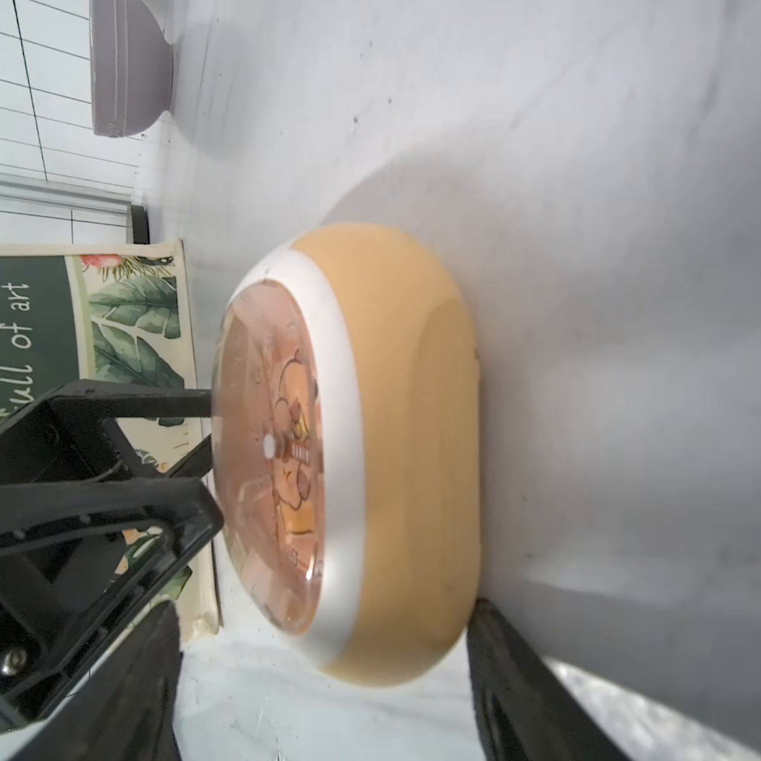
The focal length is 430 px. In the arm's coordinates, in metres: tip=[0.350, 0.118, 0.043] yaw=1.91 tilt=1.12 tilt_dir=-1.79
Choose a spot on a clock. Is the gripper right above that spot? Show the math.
Clock: pixel (363, 448)
Spot straight below the gripper: (327, 622)
Error right in the image ~ 0.019 m
Error up in the image ~ 0.038 m
Image right, in the arm's axes = (cos(yaw), sin(yaw)) = (cos(1.91), sin(1.91)) = (-0.333, 0.943)
Image up, in the arm's axes = (-sin(yaw), cos(yaw)) = (-0.943, -0.333)
Move = error right * image right + error up * image up = 0.019 * (-0.333, 0.943) + 0.038 * (-0.943, -0.333) = (-0.042, 0.005) m
New position = tip + move = (0.350, 0.118) + (-0.042, 0.005) = (0.308, 0.123) m
Length of the move = sqrt((-0.042)**2 + 0.005**2) = 0.042 m
Lined up (within 0.02 m)? 0.042 >= 0.02, so no
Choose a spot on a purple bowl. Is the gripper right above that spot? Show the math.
Purple bowl: pixel (125, 65)
Spot straight below the gripper: (327, 622)
Error right in the image ~ -0.297 m
Error up in the image ~ 0.301 m
Image right, in the arm's axes = (cos(yaw), sin(yaw)) = (cos(1.91), sin(1.91)) = (-0.333, 0.943)
Image up, in the arm's axes = (-sin(yaw), cos(yaw)) = (-0.943, -0.333)
Move = error right * image right + error up * image up = -0.297 * (-0.333, 0.943) + 0.301 * (-0.943, -0.333) = (-0.185, -0.380) m
New position = tip + move = (0.350, 0.118) + (-0.185, -0.380) = (0.165, -0.262) m
Length of the move = sqrt((-0.185)**2 + (-0.380)**2) = 0.423 m
Lined up (within 0.02 m)? 0.423 >= 0.02, so no
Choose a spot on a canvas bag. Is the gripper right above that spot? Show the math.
Canvas bag: pixel (125, 315)
Spot straight below the gripper: (327, 622)
Error right in the image ~ -0.281 m
Error up in the image ~ 0.105 m
Image right, in the arm's axes = (cos(yaw), sin(yaw)) = (cos(1.91), sin(1.91)) = (-0.333, 0.943)
Image up, in the arm's axes = (-sin(yaw), cos(yaw)) = (-0.943, -0.333)
Move = error right * image right + error up * image up = -0.281 * (-0.333, 0.943) + 0.105 * (-0.943, -0.333) = (-0.005, -0.300) m
New position = tip + move = (0.350, 0.118) + (-0.005, -0.300) = (0.345, -0.182) m
Length of the move = sqrt((-0.005)**2 + (-0.300)**2) = 0.300 m
Lined up (within 0.02 m)? 0.300 >= 0.02, so no
